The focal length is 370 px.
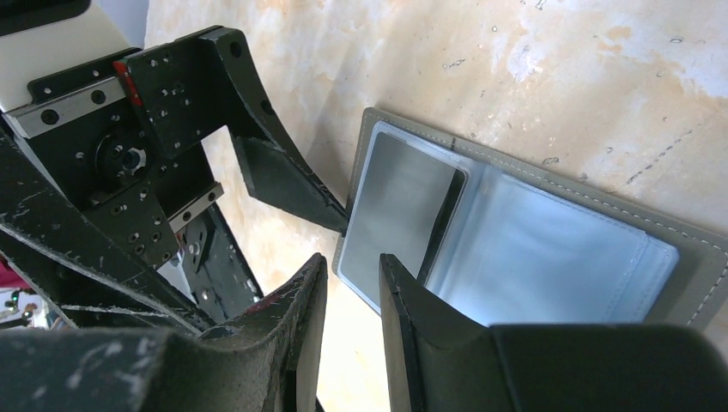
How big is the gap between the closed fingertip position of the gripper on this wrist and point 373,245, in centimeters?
4.7

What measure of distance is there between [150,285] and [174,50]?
0.359 feet

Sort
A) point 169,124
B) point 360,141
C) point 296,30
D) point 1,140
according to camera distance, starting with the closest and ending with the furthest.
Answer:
point 1,140
point 169,124
point 360,141
point 296,30

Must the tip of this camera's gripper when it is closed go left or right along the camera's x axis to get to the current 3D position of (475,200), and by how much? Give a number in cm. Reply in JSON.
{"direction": "right", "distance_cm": 4.9}

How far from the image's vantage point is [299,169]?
0.202 metres

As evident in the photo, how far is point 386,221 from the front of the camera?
0.609 feet

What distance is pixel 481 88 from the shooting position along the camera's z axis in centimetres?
15.7

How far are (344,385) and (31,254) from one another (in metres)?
0.178

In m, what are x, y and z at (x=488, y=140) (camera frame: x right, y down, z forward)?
(0.052, -0.029, 0.156)

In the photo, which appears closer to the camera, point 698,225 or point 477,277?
point 698,225

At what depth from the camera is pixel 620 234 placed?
0.116m

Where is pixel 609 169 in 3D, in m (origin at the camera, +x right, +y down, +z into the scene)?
(0.083, -0.013, 0.124)

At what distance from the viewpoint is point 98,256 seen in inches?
5.29

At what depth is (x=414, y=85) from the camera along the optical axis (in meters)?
0.183

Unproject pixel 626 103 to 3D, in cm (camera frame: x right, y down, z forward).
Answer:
(8.6, -3.4, 12.0)

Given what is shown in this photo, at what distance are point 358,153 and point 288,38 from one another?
11.6 centimetres

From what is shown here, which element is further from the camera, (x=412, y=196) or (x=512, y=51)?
(x=412, y=196)

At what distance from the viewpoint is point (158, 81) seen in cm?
17.1

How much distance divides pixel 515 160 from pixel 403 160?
51 mm

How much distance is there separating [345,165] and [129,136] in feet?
0.372

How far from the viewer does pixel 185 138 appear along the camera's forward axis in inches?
7.54

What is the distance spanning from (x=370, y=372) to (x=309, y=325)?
0.480 feet

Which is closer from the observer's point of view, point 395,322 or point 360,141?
point 395,322

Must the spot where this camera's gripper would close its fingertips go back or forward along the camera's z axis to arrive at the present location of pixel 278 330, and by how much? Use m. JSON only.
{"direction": "back", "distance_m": 0.076}

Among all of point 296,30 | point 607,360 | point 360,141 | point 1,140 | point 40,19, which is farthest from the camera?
point 296,30

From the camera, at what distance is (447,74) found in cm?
16.9

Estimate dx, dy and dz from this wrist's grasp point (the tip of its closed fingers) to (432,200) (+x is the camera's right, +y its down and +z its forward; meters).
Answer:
(0.034, -0.024, 0.017)
